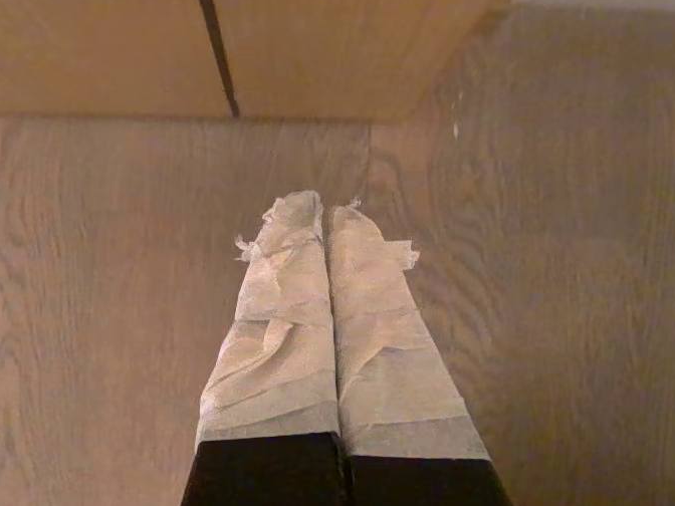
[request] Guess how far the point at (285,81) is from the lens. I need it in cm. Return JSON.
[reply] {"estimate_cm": 49.1}
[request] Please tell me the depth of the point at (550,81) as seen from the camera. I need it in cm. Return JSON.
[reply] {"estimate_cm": 63.6}
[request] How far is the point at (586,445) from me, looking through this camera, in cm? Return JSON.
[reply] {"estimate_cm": 62.3}
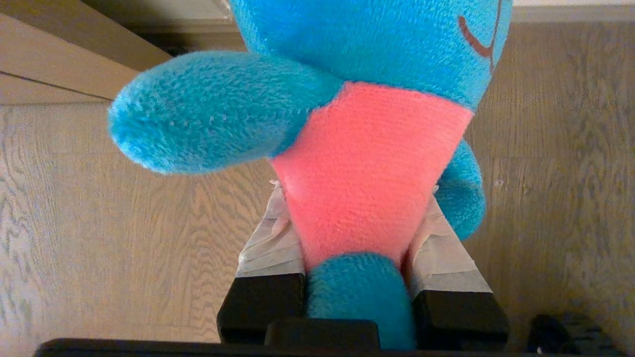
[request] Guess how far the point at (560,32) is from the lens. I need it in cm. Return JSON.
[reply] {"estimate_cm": 50.8}
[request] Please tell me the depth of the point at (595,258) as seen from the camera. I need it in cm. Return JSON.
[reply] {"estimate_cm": 53.5}
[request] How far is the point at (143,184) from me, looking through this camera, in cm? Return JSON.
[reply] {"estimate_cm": 57.3}
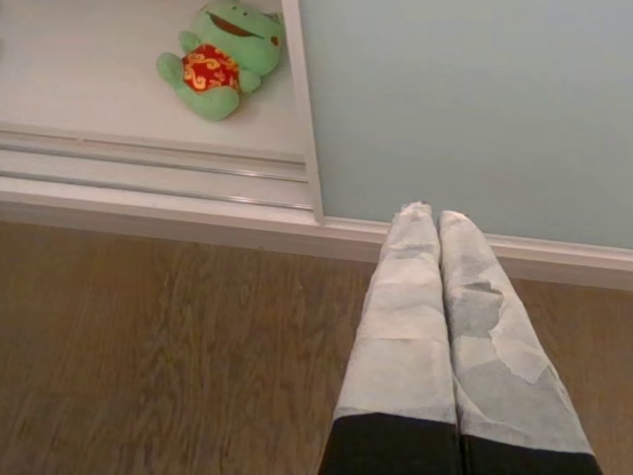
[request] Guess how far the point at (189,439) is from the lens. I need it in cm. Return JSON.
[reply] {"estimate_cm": 66.6}
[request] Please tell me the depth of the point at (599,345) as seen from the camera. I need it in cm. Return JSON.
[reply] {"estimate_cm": 68.5}
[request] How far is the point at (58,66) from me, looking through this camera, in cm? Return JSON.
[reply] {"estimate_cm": 83.7}
